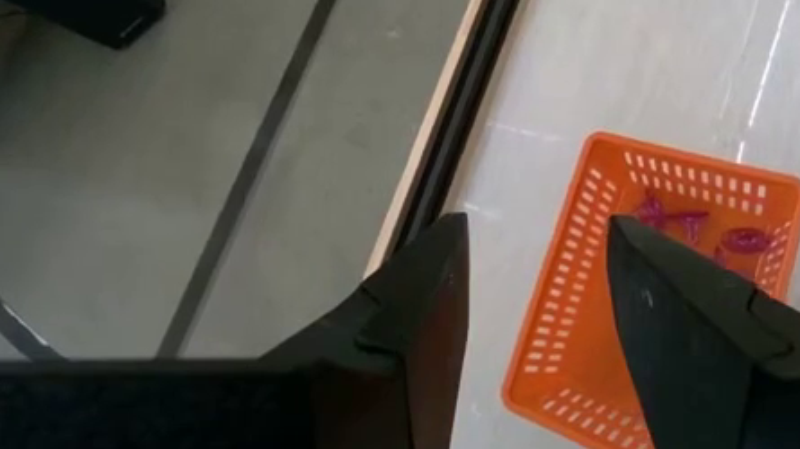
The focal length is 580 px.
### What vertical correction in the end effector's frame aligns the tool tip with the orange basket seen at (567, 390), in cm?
19.2 down

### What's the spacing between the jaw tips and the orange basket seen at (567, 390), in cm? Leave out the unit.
25.6

